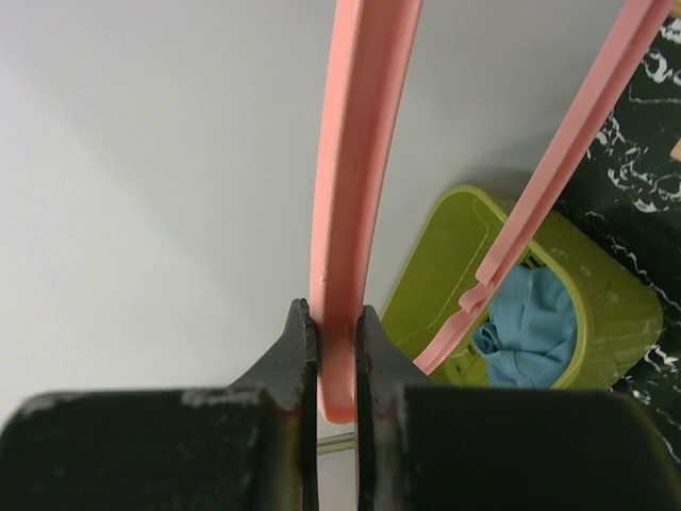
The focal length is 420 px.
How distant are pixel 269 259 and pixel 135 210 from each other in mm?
174

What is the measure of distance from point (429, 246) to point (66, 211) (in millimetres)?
452

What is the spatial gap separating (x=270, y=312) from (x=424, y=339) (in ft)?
0.93

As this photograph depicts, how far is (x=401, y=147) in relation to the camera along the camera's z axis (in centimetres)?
49.7

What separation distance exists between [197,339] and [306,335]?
0.56 metres

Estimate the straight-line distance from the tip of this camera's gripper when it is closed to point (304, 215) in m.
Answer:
0.39

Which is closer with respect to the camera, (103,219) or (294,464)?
(294,464)

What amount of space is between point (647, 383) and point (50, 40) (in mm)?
680

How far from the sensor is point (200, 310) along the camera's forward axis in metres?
0.58

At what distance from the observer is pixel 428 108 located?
47.1 cm

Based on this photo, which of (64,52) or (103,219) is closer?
(64,52)

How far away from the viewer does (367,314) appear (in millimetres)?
130

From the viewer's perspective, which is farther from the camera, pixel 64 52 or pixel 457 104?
pixel 457 104

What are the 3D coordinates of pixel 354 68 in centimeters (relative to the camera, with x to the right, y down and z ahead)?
(0.2, -3.6, 7.7)

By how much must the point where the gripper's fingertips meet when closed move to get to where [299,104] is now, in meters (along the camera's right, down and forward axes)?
(-0.044, -0.177, 0.274)

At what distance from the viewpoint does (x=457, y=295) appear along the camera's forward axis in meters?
0.70

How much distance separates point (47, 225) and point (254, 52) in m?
0.28

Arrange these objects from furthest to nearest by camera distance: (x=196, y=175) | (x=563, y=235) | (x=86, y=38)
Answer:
(x=563, y=235) → (x=196, y=175) → (x=86, y=38)

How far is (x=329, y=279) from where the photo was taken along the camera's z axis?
10.6 cm

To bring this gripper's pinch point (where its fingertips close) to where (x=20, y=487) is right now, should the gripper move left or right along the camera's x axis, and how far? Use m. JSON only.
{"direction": "left", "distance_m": 0.021}

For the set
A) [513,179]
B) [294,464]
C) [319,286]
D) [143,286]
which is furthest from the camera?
[513,179]

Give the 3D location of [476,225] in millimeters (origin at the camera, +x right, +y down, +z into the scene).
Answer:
(191, -51, 606)

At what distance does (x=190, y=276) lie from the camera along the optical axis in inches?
21.12

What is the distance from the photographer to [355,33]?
2.90 inches

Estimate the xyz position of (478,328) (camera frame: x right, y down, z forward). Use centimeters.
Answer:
(20.9, 10.7, 65.2)

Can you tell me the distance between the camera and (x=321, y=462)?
3.316 feet

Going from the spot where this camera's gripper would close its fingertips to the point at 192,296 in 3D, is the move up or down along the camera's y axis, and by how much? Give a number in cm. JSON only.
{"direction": "down", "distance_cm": 3.0}
